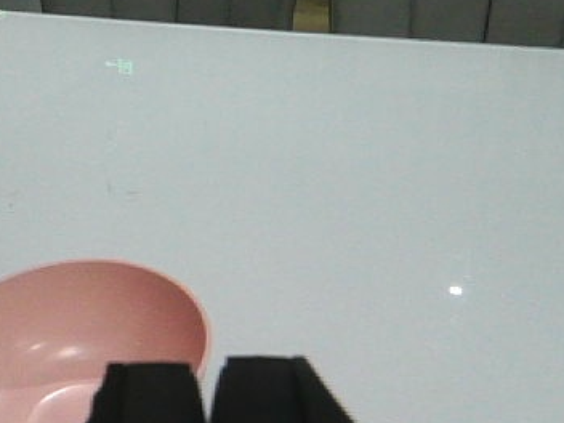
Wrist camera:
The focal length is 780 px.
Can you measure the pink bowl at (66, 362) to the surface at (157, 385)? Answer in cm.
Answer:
~32.3cm
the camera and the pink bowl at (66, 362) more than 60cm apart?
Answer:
no
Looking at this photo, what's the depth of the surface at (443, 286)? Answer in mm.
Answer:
It's about 499mm away.
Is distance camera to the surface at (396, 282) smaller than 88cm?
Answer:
yes
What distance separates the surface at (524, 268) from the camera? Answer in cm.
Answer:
It's roughly 51.7cm from the lens.
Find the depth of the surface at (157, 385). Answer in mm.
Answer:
Maybe 106mm.
